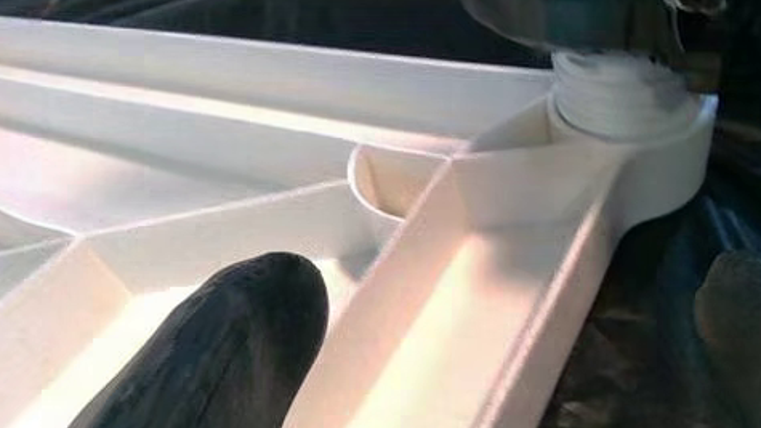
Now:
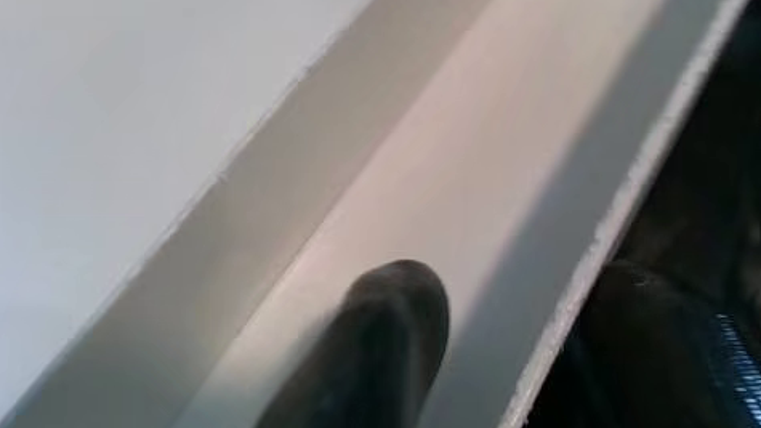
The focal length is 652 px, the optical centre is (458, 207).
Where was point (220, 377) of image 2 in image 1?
out of view
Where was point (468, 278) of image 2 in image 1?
out of view
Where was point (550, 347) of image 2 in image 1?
out of view
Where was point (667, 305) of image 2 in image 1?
on the gripper
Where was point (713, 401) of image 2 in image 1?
on the gripper
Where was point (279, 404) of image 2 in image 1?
on the gripper
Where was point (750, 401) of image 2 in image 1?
on the gripper
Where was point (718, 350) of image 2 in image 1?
on the gripper
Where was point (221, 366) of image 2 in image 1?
out of view
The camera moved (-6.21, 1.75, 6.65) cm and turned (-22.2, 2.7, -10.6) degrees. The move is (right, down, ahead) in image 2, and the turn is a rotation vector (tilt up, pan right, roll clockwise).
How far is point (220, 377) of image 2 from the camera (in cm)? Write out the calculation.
Same point in image 1: out of view, so can't triangulate
Depth: about 12.2 cm
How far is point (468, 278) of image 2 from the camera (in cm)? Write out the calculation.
Same point in image 1: out of view, so can't triangulate
Depth: about 12.5 cm
